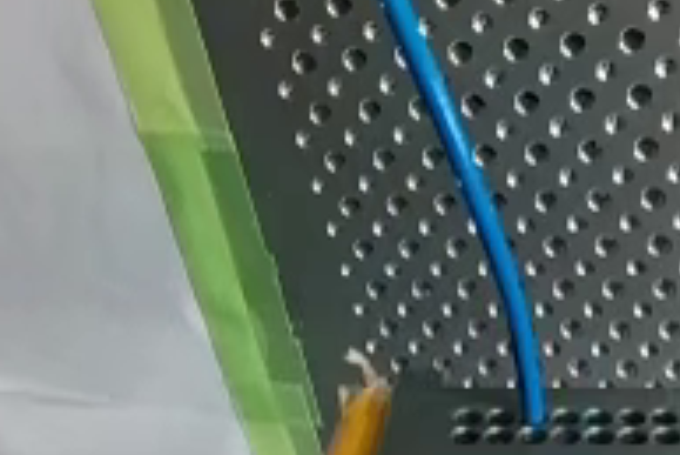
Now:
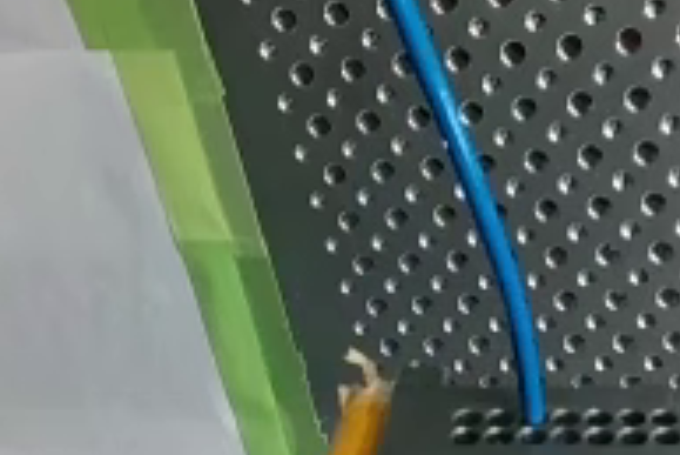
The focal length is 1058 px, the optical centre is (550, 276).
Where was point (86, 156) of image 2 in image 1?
[42, 41]
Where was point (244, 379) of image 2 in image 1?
[213, 280]
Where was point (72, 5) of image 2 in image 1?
out of view
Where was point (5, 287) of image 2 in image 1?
out of view
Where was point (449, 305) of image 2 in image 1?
[424, 202]
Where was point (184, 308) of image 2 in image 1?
[150, 206]
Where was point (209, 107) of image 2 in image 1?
out of view
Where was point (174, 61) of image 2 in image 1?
out of view
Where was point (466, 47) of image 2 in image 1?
out of view
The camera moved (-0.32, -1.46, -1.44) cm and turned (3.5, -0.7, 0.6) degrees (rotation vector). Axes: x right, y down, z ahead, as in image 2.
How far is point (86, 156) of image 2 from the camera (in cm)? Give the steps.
Same point in image 1: (42, 41)
Lens distortion: small
Without the rotation = (42, 41) rotated by (-3.5, 0.7, -0.6) degrees = (61, 114)
Shift in y = 114 - 156 = -42 px
Pixels from centre = 114 - 276 = -162 px
Depth = (focal length * move down - pixels from centre * move ahead) / shift = (1058 * (-1.46) - (-162) * (-1.44)) / (-42) = (-1544.68 - 233.28) / (-42) = -1777.96 / (-42) = 42.3 cm
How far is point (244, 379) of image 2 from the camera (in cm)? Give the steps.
Same point in image 1: (213, 280)
Lens distortion: small
Without the rotation = (213, 280) rotated by (-3.5, 0.7, -0.6) degrees = (227, 348)
Shift in y = 348 - 379 = -31 px
Pixels from centre = 348 - 276 = 72 px
Depth = (focal length * move down - pixels from centre * move ahead) / shift = (1058 * (-1.46) - 72 * (-1.44)) / (-31) = (-1544.68 - (-103.68)) / (-31) = -1441 / (-31) = 46.5 cm
